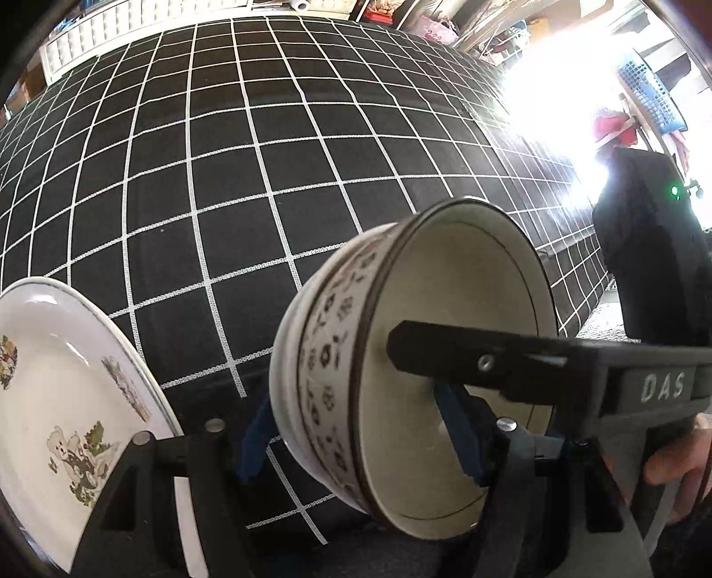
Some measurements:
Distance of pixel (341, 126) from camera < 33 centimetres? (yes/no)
yes
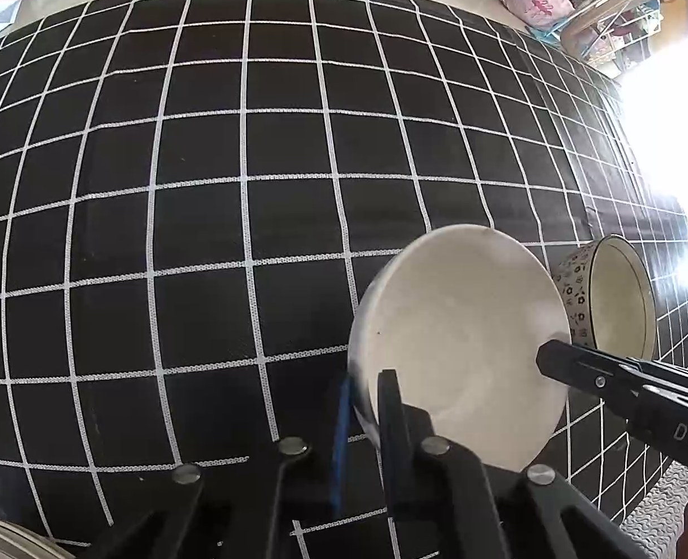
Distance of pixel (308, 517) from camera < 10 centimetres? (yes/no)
yes
